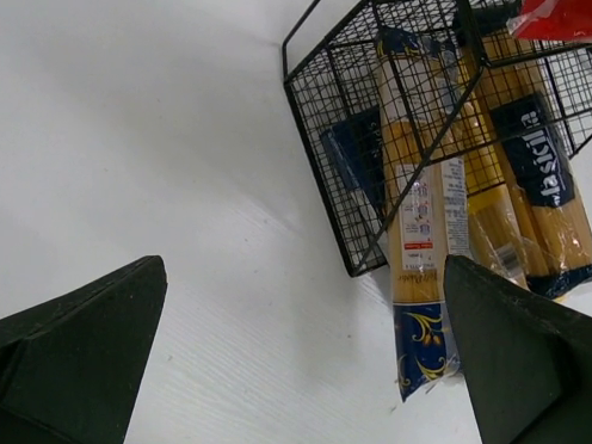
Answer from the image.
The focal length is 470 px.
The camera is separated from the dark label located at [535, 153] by 40.1 centimetres.
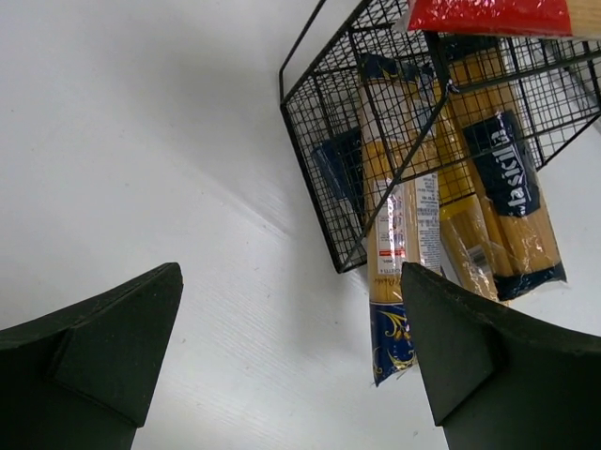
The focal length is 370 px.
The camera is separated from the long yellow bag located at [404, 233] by 31.1 centimetres.
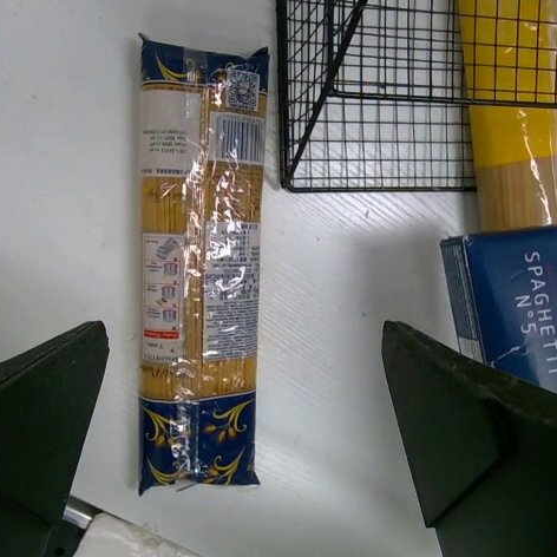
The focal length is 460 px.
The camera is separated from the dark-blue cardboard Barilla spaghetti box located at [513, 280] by 24.3 centimetres.
